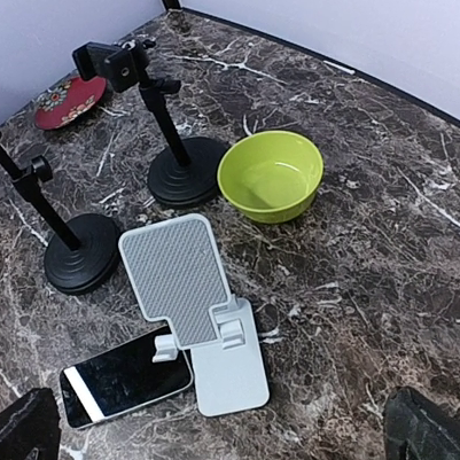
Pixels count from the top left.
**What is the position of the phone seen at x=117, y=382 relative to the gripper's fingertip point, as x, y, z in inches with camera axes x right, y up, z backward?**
(-4.0, -4.5, -10.5)

